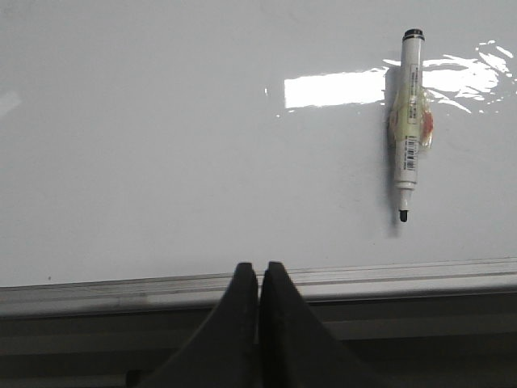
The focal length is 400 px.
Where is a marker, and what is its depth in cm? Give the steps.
Location: (408, 128)
Edges: (400, 219), (416, 29)
Apparent size = sqrt((416 - 400)**2 + (219 - 29)**2) = 191 px
Real size ~ 13.8 cm
Depth = focal length * real size / apparent size = 400 * 13.8 / 191 = 28.9 cm
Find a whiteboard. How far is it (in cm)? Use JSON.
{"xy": [183, 137], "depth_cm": 30.0}
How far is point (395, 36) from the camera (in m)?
0.317
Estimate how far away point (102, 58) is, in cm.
32.0
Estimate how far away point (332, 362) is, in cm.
6.8
